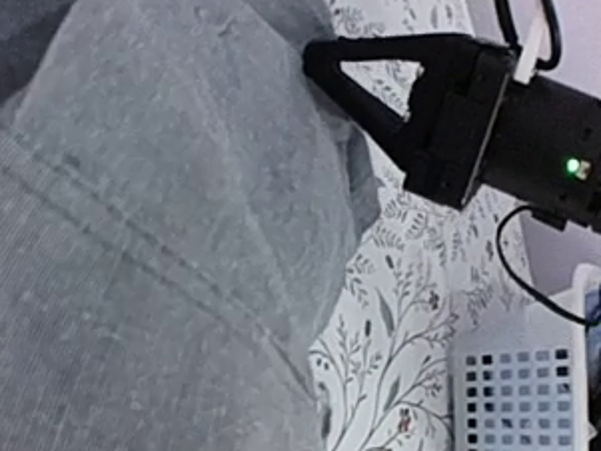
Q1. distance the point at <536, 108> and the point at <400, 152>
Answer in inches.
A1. Approx. 2.5 in

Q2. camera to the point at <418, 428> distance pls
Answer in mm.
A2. Approx. 413 mm

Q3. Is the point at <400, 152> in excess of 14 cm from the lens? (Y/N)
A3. Y

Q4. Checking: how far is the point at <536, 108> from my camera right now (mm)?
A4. Approx. 270 mm

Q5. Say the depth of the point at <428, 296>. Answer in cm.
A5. Approx. 44.8 cm

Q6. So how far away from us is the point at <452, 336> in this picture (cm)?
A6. Approx. 47.3 cm

